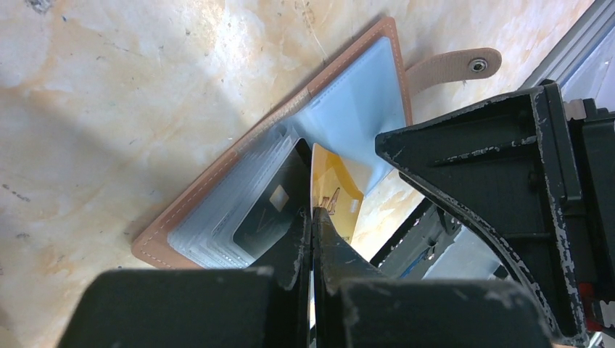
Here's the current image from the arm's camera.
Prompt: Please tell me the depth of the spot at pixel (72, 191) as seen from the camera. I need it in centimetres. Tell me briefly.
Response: The depth is 10.5 centimeters.

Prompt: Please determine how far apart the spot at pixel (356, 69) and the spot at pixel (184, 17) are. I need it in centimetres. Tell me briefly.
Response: ~7.7 centimeters

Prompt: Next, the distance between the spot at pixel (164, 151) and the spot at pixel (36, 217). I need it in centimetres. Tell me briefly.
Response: About 4.4 centimeters, straight-line.

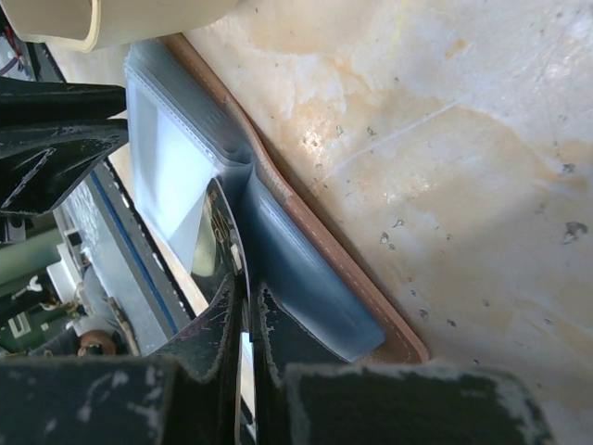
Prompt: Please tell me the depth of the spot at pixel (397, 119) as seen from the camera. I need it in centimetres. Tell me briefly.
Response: The depth is 8.6 centimeters.

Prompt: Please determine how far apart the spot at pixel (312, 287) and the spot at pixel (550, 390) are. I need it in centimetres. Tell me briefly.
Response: ~6.1 centimeters

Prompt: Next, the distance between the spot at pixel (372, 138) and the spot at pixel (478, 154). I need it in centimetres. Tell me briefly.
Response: About 2.4 centimeters, straight-line.

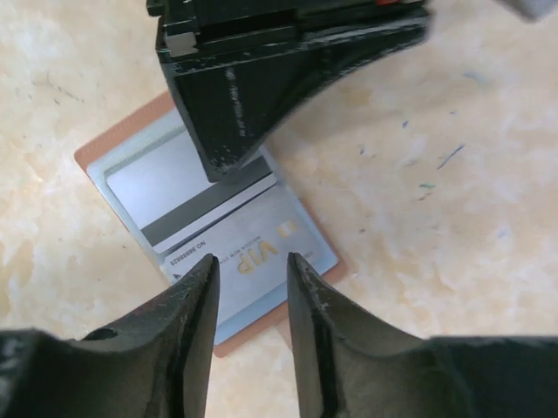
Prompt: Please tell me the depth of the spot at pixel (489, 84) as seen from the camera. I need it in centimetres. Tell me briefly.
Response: The depth is 26.1 centimeters.

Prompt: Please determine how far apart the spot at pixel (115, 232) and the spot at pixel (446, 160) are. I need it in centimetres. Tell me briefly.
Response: ~22.4 centimeters

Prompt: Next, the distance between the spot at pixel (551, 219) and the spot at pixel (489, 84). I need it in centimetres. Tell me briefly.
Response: About 10.5 centimeters, straight-line.

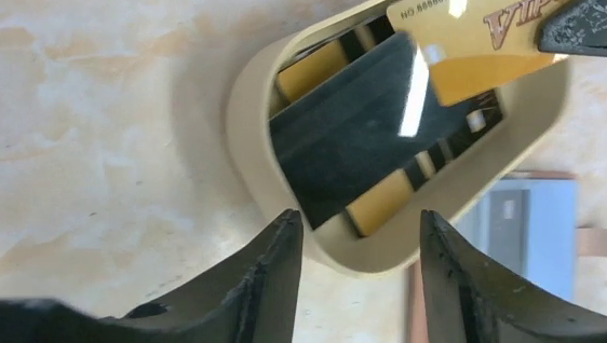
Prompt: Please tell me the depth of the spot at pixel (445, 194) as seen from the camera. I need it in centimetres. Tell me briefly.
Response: The depth is 21.6 centimeters.

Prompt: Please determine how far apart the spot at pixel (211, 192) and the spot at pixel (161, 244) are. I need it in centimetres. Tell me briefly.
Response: ~2.7 centimeters

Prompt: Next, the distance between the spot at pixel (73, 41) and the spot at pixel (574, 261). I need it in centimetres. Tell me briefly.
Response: About 32.3 centimeters, straight-line.

